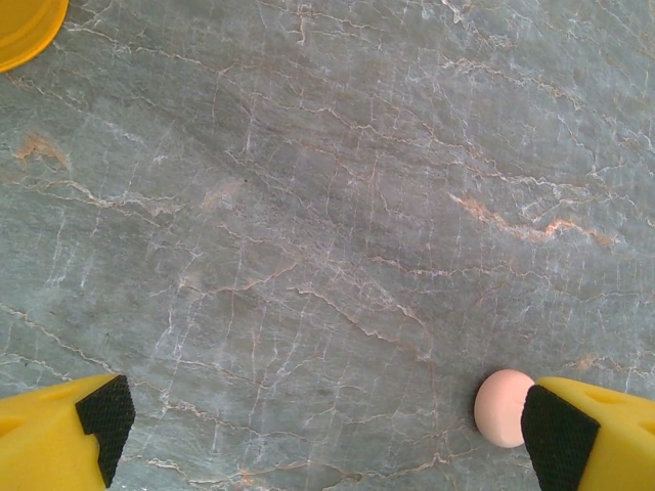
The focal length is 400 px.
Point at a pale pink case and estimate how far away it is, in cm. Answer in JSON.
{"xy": [501, 407], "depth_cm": 25.1}
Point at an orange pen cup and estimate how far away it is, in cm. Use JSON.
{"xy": [26, 23], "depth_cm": 15.1}
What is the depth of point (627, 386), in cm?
33.9
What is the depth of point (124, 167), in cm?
18.1
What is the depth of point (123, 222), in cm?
18.1
